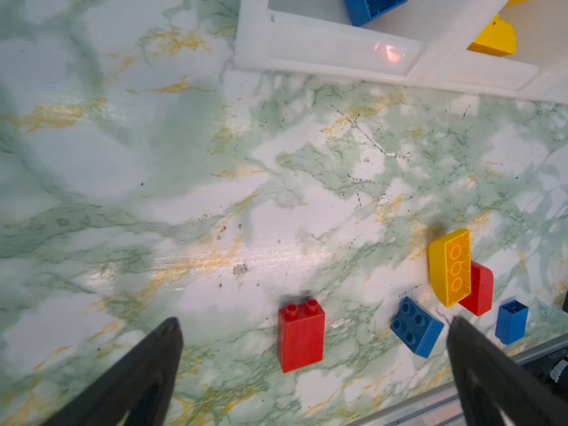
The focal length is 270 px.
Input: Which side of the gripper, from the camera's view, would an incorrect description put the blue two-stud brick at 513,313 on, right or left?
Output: left
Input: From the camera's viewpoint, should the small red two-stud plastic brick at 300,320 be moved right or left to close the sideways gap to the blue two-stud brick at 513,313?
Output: right
